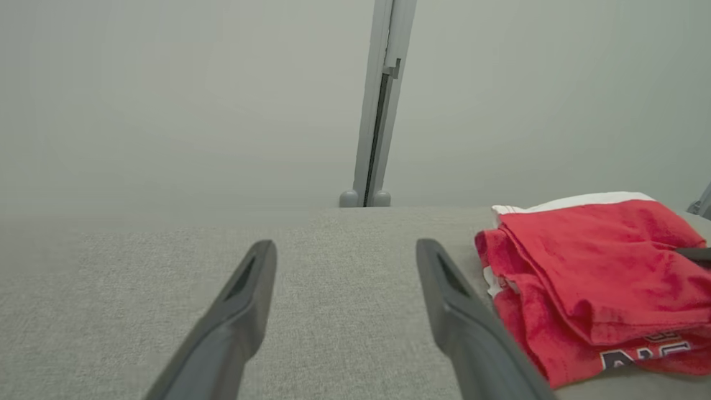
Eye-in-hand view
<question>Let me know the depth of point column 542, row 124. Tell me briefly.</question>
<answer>Close to 78.0cm.</answer>
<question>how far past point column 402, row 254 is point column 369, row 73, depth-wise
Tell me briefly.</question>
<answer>Depth difference is 32.5cm.</answer>
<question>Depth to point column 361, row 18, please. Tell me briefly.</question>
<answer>It's roughly 61.0cm from the lens.</answer>
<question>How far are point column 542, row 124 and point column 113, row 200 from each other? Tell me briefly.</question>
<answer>That's roughly 87.9cm.</answer>
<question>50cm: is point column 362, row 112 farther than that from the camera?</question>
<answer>Yep.</answer>
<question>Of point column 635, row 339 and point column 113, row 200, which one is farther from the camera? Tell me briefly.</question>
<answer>Point column 113, row 200 is deeper.</answer>
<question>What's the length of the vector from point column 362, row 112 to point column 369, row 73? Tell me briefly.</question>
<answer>Straight line: 7.1cm.</answer>
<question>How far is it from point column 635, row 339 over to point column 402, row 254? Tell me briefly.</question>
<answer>Around 18.0cm.</answer>
